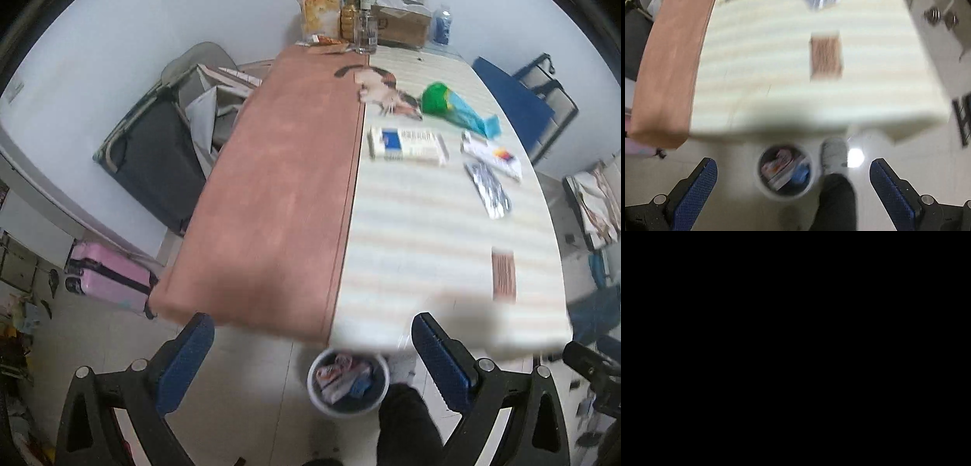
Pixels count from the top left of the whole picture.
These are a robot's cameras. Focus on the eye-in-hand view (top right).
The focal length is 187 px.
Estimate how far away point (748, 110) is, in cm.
30.1
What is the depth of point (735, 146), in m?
1.04
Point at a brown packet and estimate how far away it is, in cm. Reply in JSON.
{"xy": [825, 55], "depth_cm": 29.4}
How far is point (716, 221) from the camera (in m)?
0.96
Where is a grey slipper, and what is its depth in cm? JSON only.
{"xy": [834, 150], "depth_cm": 90.8}
